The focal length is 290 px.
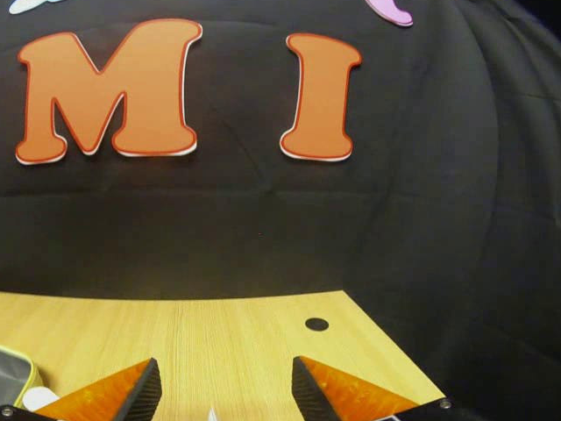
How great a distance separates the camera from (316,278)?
68.3cm

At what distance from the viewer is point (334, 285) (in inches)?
27.96

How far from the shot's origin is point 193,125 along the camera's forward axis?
46.8cm

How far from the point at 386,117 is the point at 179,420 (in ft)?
2.479

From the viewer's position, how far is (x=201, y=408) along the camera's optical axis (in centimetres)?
30.2

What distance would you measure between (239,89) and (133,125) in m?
0.205

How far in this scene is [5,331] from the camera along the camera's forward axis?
0.326 meters

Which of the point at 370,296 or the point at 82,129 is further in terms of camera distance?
the point at 370,296

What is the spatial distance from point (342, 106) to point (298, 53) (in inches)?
5.91

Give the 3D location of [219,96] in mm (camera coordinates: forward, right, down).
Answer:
(465, -99, -236)

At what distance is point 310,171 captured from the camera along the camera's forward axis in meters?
0.573

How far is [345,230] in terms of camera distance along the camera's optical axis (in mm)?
653

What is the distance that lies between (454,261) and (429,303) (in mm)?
152

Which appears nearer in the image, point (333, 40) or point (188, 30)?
point (188, 30)

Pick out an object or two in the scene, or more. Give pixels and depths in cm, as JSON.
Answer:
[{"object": "counter", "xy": [216, 338], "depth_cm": 48.3}]

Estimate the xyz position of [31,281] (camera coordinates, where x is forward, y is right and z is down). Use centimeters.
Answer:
(46.0, -59.8, 18.5)

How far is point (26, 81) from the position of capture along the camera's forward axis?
31.8cm

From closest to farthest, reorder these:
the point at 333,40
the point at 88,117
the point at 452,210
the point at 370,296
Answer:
1. the point at 88,117
2. the point at 333,40
3. the point at 452,210
4. the point at 370,296
